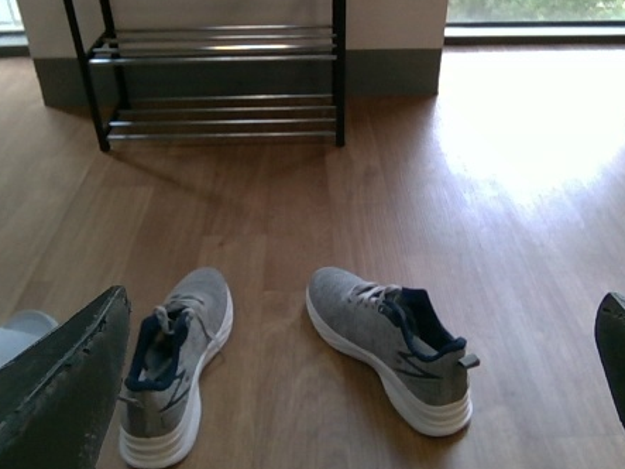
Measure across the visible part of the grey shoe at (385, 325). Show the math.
True size ≈ 25.1 cm
Edge pixels: (327, 267), (471, 412)
Size in pixels = √((471 − 327)² + (412 − 267)²) = 204 px
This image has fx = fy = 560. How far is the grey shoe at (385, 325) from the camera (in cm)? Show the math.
Depth = focal length × true size / size in pixels = 560 × 25.1 / 204 = 68.9 cm
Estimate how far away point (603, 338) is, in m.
0.10
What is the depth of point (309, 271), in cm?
82.8
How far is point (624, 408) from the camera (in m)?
0.09
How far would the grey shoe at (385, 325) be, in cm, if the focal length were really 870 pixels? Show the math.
Depth = focal length × true size / size in pixels = 870 × 25.1 / 204 = 107.0 cm
